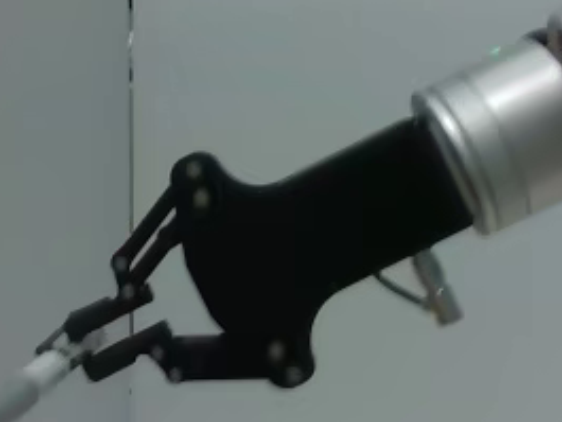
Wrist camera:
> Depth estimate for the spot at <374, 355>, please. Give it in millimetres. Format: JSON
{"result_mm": 885}
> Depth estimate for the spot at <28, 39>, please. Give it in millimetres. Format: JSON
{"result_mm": 797}
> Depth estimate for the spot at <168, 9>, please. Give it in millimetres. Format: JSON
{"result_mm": 925}
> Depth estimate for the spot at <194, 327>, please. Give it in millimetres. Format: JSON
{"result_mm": 920}
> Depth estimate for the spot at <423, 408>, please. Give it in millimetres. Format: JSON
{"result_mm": 877}
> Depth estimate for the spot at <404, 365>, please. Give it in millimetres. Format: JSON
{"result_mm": 880}
